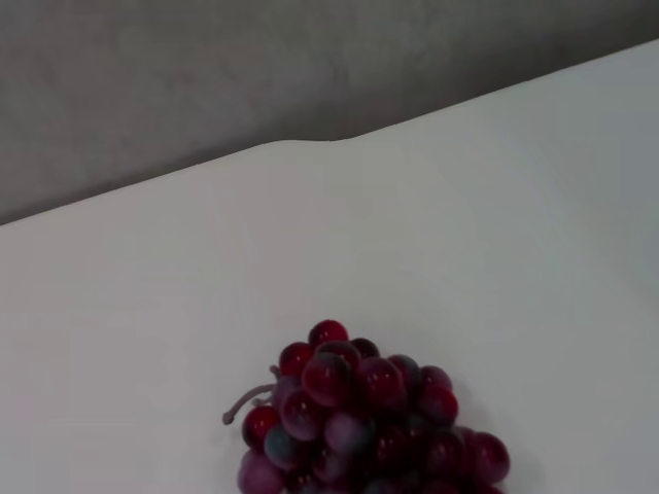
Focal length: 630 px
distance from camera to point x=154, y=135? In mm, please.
382 millimeters
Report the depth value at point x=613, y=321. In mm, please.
262 millimeters
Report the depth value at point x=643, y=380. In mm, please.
243 millimeters
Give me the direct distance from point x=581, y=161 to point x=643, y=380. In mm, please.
132 millimeters
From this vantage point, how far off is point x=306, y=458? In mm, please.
209 millimeters
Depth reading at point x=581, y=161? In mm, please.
332 millimeters
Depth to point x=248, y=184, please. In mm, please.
362 millimeters
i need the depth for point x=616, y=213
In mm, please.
303 millimeters
